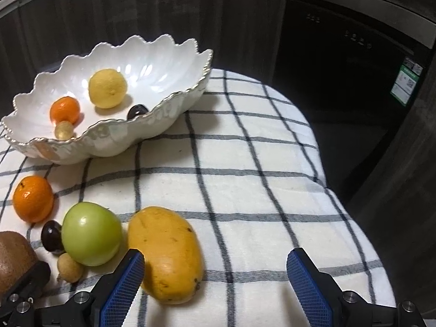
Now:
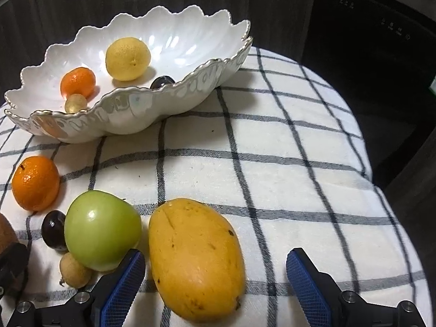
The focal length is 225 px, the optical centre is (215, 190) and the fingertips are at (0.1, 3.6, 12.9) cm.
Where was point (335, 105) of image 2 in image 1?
[292, 119]
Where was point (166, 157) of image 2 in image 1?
[141, 174]
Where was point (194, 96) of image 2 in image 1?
[163, 122]
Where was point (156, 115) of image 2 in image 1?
[132, 139]
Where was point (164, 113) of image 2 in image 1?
[139, 137]
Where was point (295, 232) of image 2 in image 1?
[249, 230]
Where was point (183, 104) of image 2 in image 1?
[154, 129]
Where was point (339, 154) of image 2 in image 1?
[292, 163]
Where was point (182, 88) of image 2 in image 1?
[151, 117]
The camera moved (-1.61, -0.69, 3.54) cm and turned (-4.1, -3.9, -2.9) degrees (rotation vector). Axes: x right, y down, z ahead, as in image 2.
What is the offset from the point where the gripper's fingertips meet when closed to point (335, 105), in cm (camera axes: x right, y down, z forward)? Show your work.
In image 1: (292, 119)
Lens distortion: too large to triangulate
Depth by eye ≈ 23.0 cm
Right of the camera ≈ 14.5 cm
Down from the camera ≈ -10.3 cm
Offset = (right, down, depth) − fingertips = (14.5, -10.3, 23.0) − (0.1, 3.6, 12.9) = (14.4, -13.9, 10.1) cm
Between the fingers? no
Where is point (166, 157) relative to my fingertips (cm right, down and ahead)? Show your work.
In image 1: (141, 174)
Lens distortion: small
Corrected for the turn = (141, 174) rotated by (4.1, 3.9, 2.9) degrees = (158, 155)
Shift in x = 158 − 166 = -8 px, too small to triangulate
Depth by eye ≈ 18.1 cm
Right of the camera ≈ -4.1 cm
Down from the camera ≈ -2.8 cm
Offset = (right, down, depth) − fingertips = (-4.1, -2.8, 18.1) − (0.1, 3.6, 12.9) = (-4.2, -6.4, 5.2) cm
Between the fingers? no
